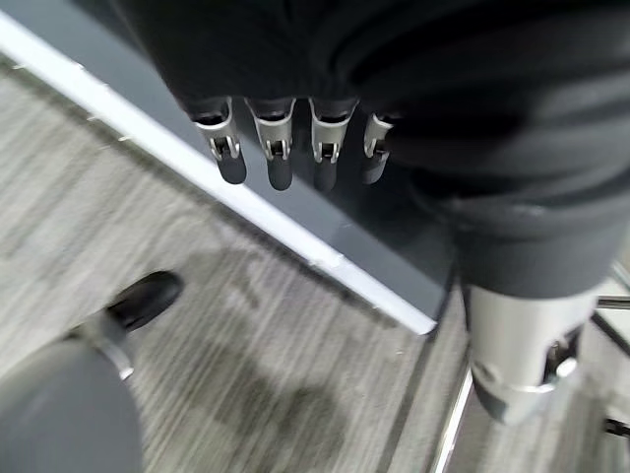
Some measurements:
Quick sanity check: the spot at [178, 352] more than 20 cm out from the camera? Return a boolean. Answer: True
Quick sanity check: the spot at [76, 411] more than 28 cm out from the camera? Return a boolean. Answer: False
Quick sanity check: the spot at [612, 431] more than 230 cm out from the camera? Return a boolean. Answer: False
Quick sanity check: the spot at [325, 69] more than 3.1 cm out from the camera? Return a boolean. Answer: True
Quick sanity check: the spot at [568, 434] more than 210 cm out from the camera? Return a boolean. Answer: False
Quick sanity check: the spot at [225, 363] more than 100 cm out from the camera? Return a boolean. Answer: False
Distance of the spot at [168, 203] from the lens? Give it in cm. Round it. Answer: 56 cm.
